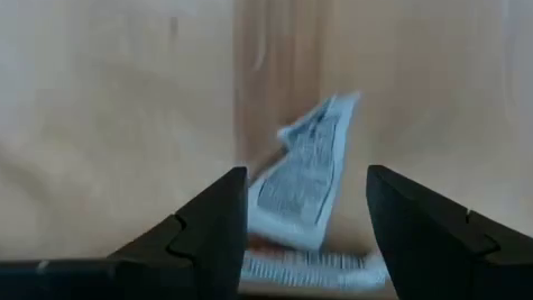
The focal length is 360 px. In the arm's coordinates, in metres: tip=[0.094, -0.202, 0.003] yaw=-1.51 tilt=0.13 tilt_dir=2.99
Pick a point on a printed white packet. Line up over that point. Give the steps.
Printed white packet: at (304, 179)
Where the gripper would land: (304, 173)
Offset right in the picture ~ 0.001 m
Offset up in the picture ~ -0.002 m
Picture right, in the arm's axes = (cos(yaw), sin(yaw)) = (cos(-1.51), sin(-1.51)) = (0.061, -0.998)
Picture up, in the arm's axes = (-sin(yaw), cos(yaw)) = (0.998, 0.061)
Move = offset right * picture right + offset up * picture up = 0.001 * (0.061, -0.998) + (-0.002) * (0.998, 0.061) = (-0.002, -0.001) m
Target = tip + move = (0.094, -0.202) + (-0.002, -0.001) = (0.092, -0.203) m
Distance to move = sqrt((-0.002)**2 + (-0.001)**2) = 0.002 m
Lined up already (within 0.02 m)? 0.002 < 0.02, so yes
